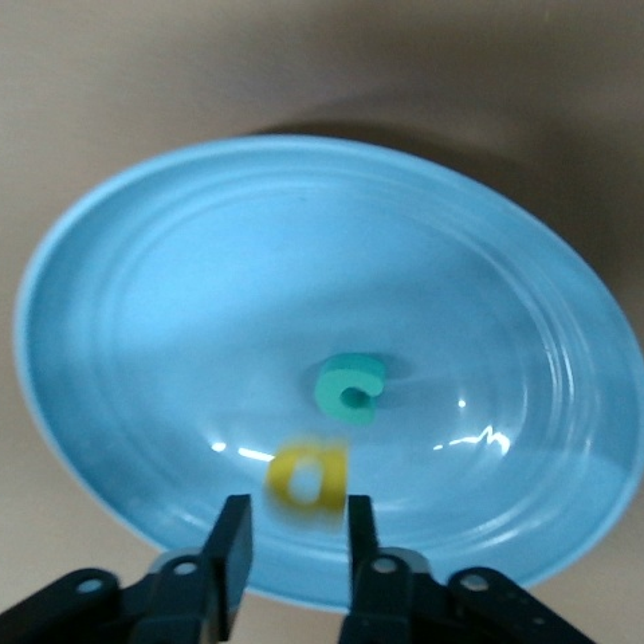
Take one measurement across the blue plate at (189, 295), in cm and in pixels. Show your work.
Actual size ~ 18.6 cm
Opposite edges: (44, 239), (626, 506)
Size in the image = sqrt((626 - 44)**2 + (506 - 239)**2) = 640 px
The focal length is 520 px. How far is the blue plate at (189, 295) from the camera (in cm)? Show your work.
Depth = focal length * actual size / size in the image = 520 * 18.6 / 640 = 15.1 cm
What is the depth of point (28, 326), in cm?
15.7
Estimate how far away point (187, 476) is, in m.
0.204
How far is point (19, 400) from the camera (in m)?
0.214
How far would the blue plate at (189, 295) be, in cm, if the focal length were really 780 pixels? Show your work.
Depth = focal length * actual size / size in the image = 780 * 18.6 / 640 = 22.7 cm
